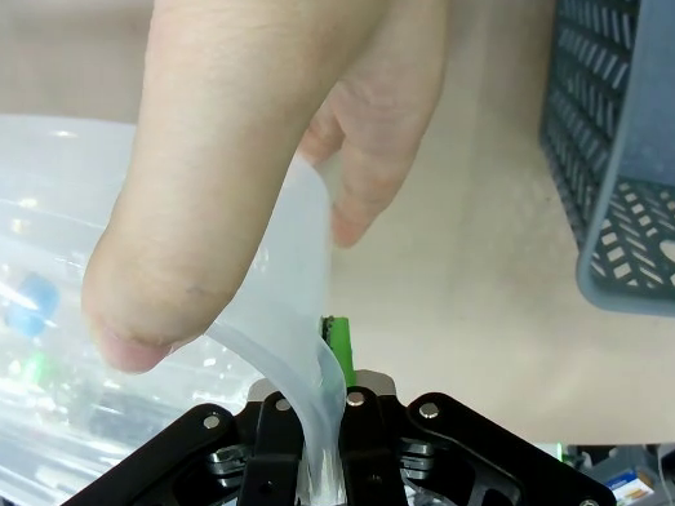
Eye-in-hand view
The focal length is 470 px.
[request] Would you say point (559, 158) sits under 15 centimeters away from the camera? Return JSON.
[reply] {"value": false}
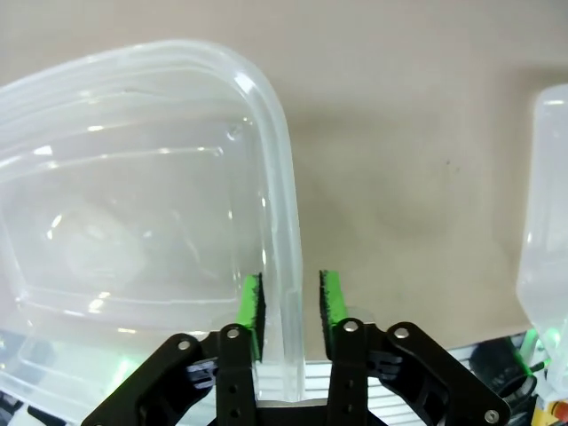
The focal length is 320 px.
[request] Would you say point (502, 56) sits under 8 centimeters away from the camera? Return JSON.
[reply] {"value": false}
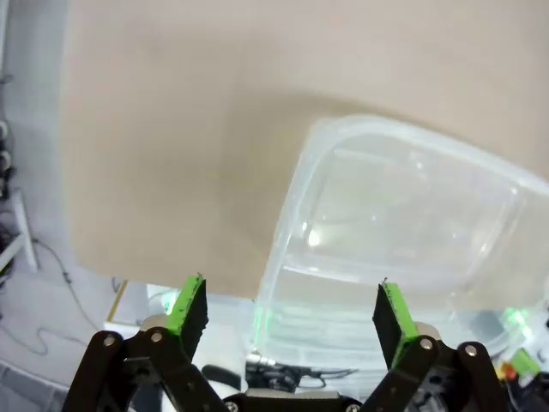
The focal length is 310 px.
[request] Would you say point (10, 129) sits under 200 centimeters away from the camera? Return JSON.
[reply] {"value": true}
